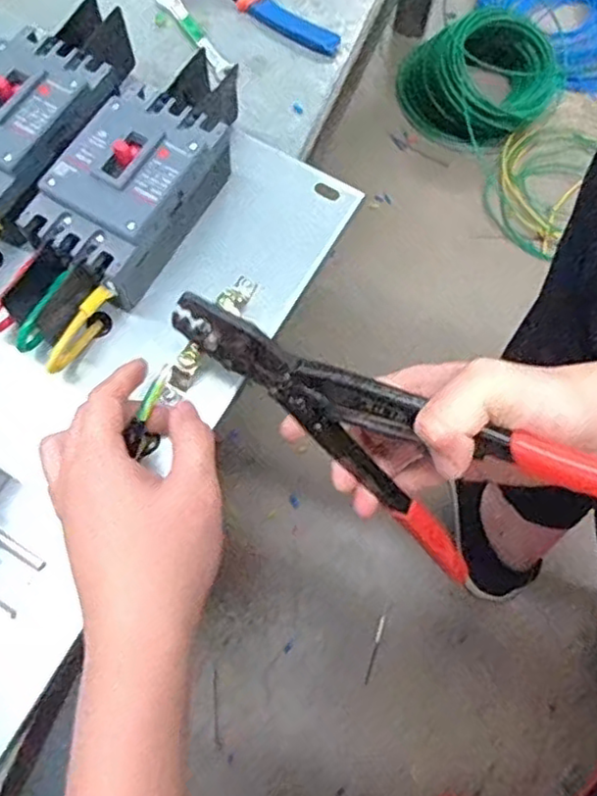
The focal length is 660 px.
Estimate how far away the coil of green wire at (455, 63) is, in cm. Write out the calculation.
Edge pixels: (410, 124), (547, 36)
Actual size ≈ 24.7 cm
Size in pixels = √((547 − 410)² + (124 − 36)²) = 163 px
Depth = focal length × actual size / size in pixels = 660 × 24.7 / 163 = 100.0 cm
